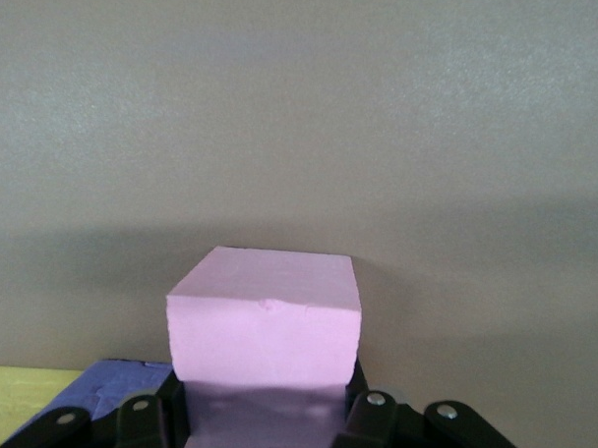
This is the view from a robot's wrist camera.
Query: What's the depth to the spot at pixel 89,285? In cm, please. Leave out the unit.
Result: 19.0
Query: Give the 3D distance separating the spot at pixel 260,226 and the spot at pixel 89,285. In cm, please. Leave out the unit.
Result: 9.3
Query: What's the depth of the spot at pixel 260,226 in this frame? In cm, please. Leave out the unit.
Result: 17.8
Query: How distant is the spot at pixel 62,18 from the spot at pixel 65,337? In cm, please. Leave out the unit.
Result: 15.6
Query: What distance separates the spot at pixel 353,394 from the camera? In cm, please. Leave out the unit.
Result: 12.0
